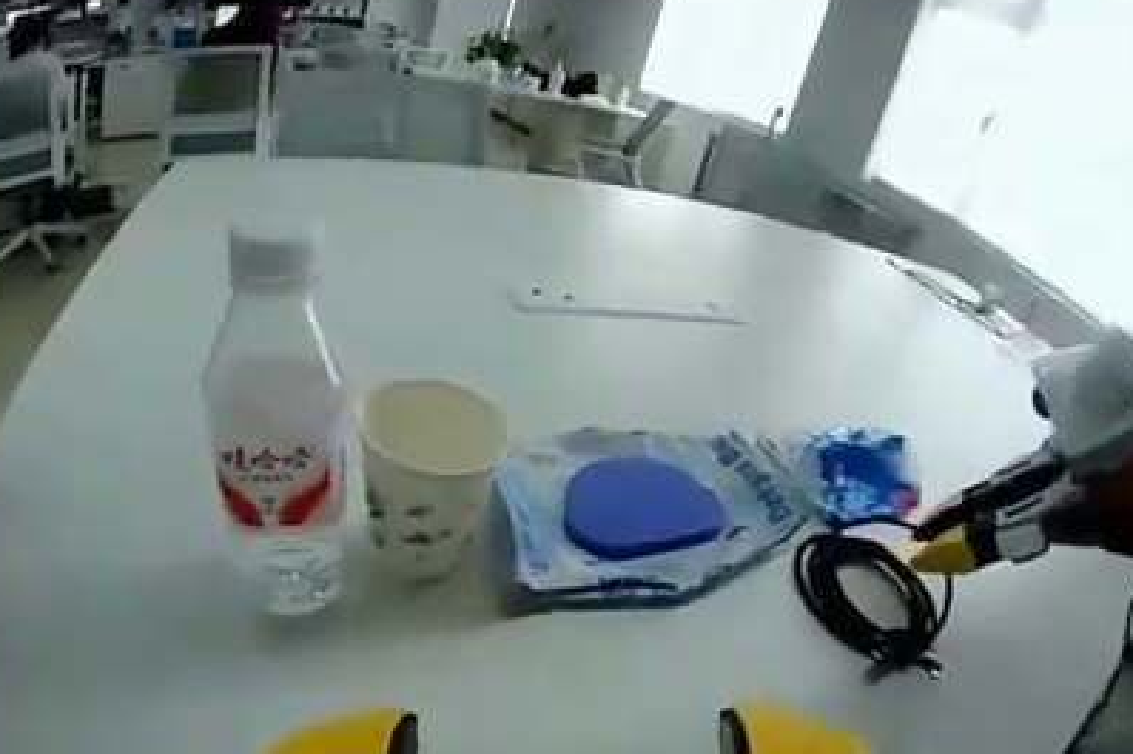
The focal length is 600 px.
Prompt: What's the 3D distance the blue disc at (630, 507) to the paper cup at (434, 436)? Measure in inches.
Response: 5.2 in

